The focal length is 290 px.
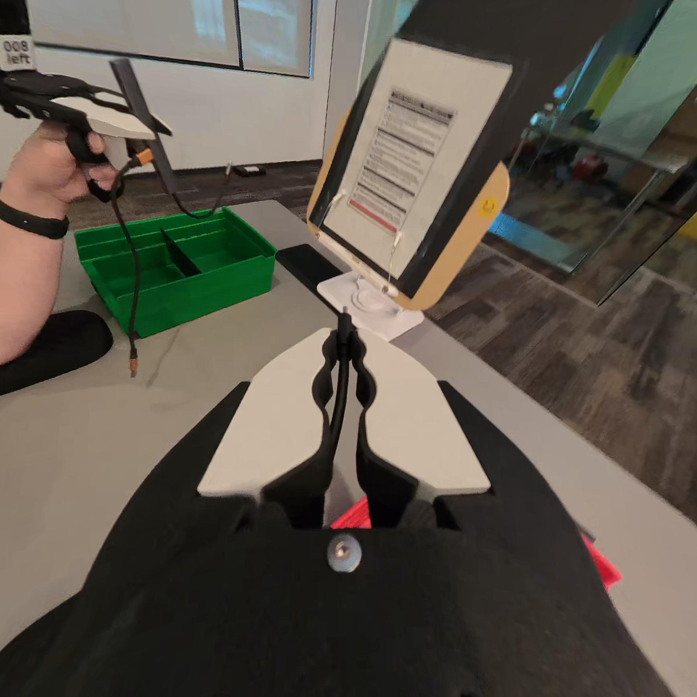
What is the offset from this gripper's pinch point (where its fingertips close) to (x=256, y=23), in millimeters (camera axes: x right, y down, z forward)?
(-754, -2649, 2247)

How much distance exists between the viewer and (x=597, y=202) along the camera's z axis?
14.561ft

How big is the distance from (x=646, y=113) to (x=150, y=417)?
6.336 metres

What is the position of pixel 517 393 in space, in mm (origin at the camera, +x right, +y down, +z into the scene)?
(328, 87, 569)

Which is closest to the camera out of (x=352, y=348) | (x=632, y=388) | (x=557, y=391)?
(x=352, y=348)

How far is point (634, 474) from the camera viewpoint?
4.300 feet

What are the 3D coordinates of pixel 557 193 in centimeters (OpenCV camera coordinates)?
(314.4, -233.0, 440.1)

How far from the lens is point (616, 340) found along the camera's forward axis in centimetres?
201.6

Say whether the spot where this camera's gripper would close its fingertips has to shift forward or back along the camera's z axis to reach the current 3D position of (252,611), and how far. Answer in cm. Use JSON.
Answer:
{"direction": "back", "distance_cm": 10.1}

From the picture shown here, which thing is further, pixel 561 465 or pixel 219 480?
pixel 561 465

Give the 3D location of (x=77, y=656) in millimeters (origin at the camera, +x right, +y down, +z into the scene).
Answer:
(-39, 44, 42)

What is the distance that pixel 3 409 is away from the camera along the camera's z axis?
0.398 m

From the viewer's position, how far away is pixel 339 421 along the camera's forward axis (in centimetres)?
12.0

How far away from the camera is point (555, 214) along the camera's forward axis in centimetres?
374.9

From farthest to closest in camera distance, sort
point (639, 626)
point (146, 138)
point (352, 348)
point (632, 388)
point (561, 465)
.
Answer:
1. point (632, 388)
2. point (561, 465)
3. point (639, 626)
4. point (146, 138)
5. point (352, 348)

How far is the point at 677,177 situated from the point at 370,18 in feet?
14.536

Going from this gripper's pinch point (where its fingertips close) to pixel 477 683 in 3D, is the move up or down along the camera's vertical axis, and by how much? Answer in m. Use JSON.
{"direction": "down", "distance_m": 0.050}

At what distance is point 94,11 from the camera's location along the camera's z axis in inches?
72.64

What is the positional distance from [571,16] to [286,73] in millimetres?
3352

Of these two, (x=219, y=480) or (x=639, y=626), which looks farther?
(x=639, y=626)

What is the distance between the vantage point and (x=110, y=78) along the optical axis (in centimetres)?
204.2

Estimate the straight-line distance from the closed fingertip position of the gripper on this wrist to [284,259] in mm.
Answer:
656

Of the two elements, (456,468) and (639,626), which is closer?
(456,468)

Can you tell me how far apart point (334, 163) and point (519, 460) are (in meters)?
0.600

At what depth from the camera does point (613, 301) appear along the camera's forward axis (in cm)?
238.9

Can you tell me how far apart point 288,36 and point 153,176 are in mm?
1719

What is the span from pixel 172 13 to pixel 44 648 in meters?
3.335
